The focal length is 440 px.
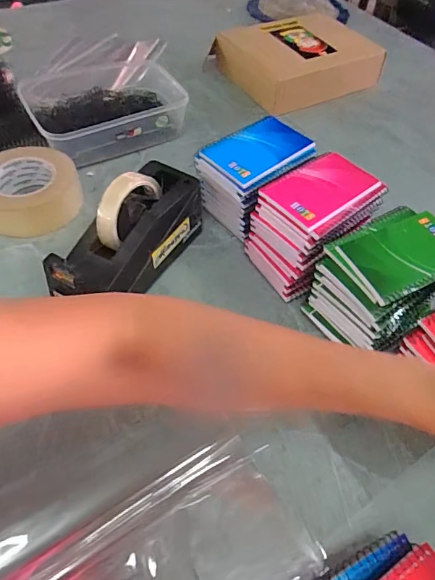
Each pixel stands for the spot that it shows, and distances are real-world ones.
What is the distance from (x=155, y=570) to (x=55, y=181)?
0.461 metres

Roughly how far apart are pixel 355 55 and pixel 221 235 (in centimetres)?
51.5

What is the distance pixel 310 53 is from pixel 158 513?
0.812 meters

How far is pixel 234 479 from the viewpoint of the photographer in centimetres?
42.2

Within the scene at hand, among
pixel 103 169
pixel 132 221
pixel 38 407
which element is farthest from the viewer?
pixel 103 169

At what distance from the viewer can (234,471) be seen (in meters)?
0.425

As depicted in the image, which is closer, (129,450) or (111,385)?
(111,385)

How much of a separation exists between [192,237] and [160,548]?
0.352 metres

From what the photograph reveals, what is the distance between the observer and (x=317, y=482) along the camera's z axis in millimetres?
425

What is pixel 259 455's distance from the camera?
0.431 m

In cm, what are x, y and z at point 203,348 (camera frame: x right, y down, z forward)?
(-0.8, 3.7, 28.9)

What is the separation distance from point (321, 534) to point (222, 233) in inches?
14.53

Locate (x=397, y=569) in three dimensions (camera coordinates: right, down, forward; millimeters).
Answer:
(123, 188, 303)

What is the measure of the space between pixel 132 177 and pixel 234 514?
35.4 centimetres

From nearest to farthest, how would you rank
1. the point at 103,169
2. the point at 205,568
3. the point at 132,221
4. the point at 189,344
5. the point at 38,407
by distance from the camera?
the point at 38,407
the point at 189,344
the point at 205,568
the point at 132,221
the point at 103,169

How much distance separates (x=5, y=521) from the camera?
417 millimetres

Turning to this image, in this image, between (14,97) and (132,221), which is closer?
(132,221)

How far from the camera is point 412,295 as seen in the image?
0.441 m

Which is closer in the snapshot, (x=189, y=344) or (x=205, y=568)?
(x=189, y=344)

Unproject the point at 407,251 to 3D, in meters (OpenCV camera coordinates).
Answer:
(0.205, -0.042, 0.453)

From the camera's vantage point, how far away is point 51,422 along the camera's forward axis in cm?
46.3

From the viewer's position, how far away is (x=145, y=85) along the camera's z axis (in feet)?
2.582

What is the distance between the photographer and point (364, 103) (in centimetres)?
77.6
